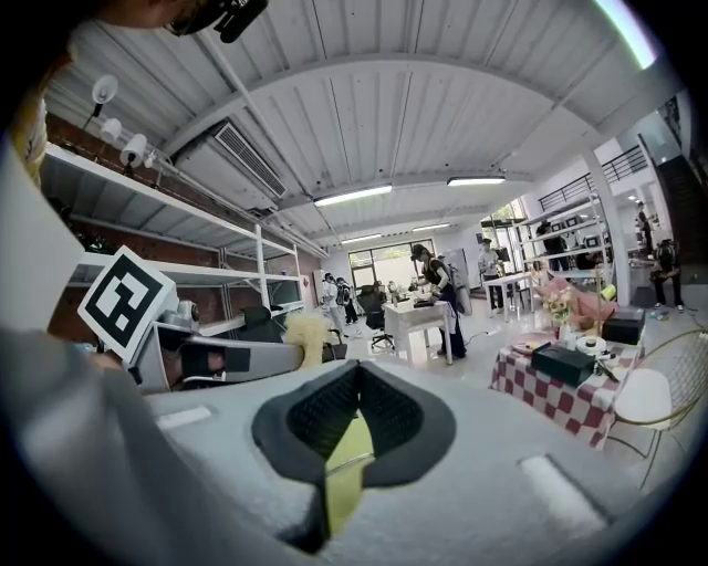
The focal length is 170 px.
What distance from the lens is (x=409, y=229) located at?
4.61 m

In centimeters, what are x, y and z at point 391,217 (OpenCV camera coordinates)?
(91.9, -164.9, 440.8)

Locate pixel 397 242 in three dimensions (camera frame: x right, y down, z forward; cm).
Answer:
(117.3, -101.4, 477.2)

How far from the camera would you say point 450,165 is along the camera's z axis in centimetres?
239.6

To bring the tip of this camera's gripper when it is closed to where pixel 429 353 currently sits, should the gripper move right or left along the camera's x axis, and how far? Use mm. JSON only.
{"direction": "right", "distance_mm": 1055}

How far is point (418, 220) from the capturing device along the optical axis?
4354mm

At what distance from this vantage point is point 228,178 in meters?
1.47

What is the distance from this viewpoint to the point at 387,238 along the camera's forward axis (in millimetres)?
4777

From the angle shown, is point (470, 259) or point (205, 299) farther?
point (470, 259)

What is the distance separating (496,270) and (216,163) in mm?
4995

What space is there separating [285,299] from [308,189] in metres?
1.84

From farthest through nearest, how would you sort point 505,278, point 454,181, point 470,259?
1. point 470,259
2. point 505,278
3. point 454,181

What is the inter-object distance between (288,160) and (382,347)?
10.681 feet

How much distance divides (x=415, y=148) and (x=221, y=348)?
2.88 metres

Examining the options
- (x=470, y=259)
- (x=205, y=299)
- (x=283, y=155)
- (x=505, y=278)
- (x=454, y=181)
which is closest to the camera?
(x=205, y=299)

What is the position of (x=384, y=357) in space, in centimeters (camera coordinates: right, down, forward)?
(42.1, 125.7, 246.1)

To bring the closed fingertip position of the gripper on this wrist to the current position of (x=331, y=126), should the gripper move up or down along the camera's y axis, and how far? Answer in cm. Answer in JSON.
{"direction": "up", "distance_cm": 178.3}

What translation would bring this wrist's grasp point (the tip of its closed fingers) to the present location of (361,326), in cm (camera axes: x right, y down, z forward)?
(10.7, 127.0, 428.3)

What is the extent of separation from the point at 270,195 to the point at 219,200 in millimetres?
710

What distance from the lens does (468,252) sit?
15.106 ft

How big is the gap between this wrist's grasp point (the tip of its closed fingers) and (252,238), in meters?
1.92

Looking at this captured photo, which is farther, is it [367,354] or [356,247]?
[356,247]

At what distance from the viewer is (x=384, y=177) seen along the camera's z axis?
2666mm

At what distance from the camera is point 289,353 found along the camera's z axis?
146 mm

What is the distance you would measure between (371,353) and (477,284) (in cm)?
398.6

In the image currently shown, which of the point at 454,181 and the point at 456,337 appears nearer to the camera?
the point at 456,337

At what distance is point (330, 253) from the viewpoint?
16.007 ft
